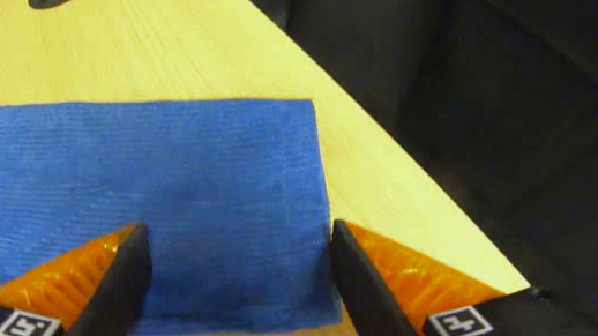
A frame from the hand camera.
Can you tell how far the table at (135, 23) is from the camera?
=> about 8.6 inches
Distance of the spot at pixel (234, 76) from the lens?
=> about 7.7 inches
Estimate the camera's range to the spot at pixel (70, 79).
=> about 7.3 inches
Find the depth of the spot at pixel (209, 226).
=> about 5.9 inches
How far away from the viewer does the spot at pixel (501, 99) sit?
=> about 21.3 inches
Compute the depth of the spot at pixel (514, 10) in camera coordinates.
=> about 16.6 inches
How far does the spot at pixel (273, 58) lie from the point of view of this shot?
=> about 8.1 inches
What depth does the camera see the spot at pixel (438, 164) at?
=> about 29.2 inches
